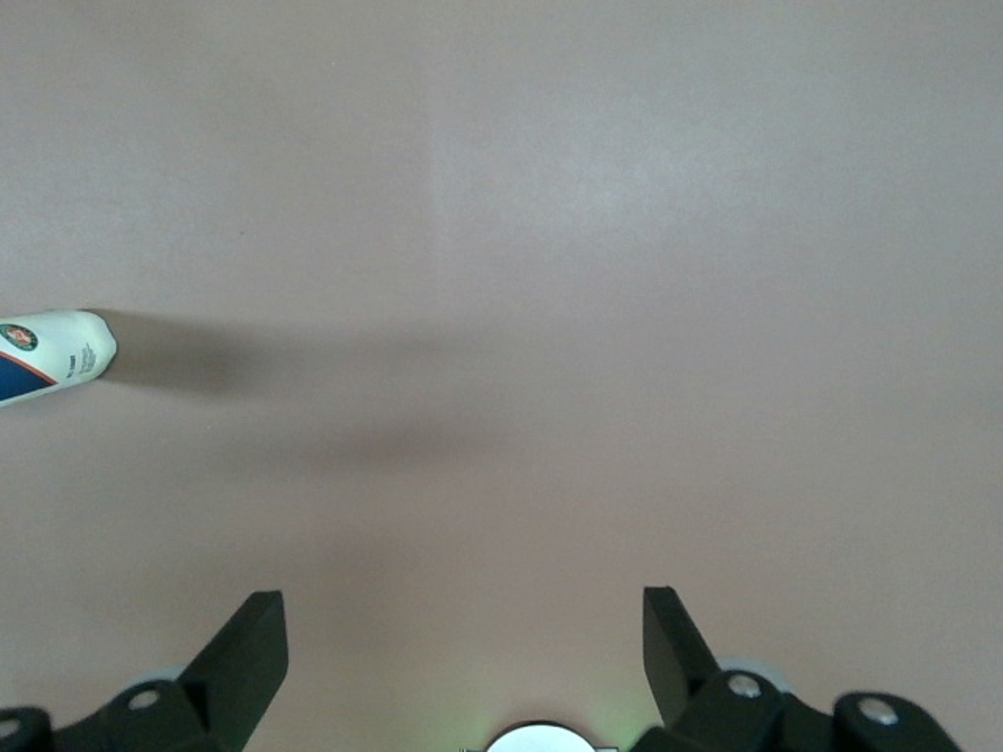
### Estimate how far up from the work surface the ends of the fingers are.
45.5 centimetres.

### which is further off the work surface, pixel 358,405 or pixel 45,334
Pixel 45,334.

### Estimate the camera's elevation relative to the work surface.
60.2 centimetres.

